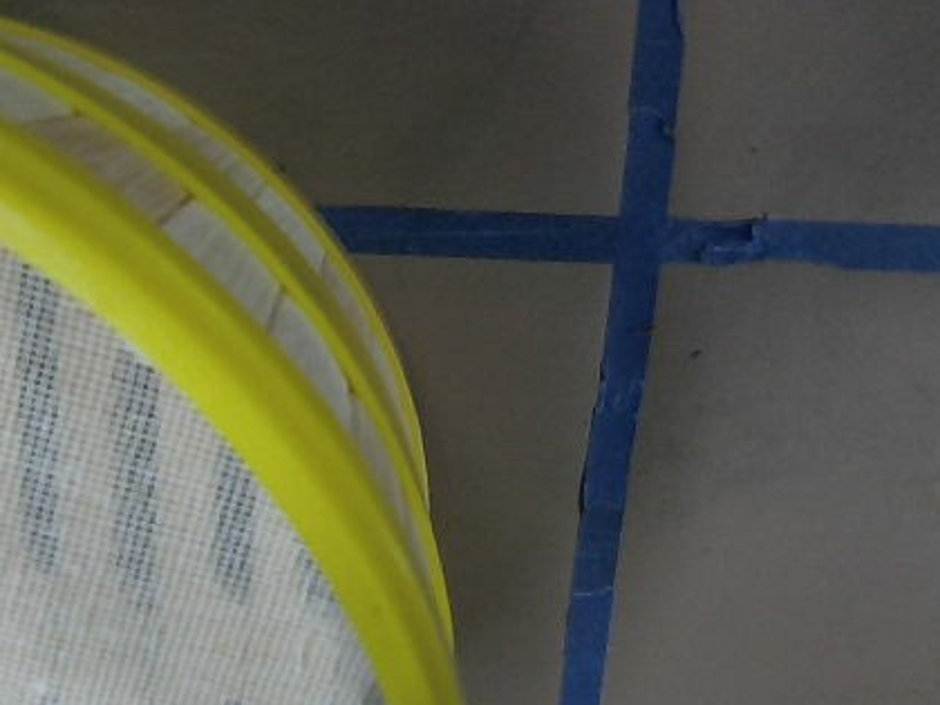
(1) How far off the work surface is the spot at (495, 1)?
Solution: 0.0 cm
